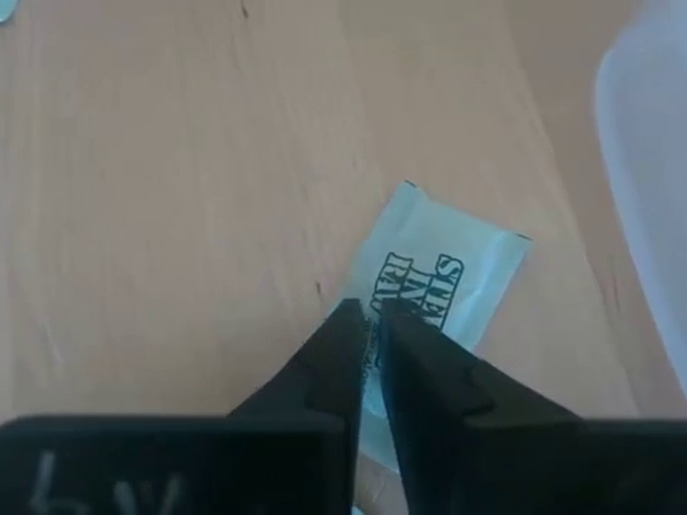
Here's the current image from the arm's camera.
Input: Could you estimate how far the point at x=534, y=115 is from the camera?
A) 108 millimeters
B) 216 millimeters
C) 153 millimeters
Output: A
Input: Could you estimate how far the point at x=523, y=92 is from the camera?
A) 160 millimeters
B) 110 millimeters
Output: B
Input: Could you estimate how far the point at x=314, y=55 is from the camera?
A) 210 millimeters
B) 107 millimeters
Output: B
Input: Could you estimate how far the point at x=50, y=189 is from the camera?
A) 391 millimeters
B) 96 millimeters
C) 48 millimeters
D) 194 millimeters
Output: B
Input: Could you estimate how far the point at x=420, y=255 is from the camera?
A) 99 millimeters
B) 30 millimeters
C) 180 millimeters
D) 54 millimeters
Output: A
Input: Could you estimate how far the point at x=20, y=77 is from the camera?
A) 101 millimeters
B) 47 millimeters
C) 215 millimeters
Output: A
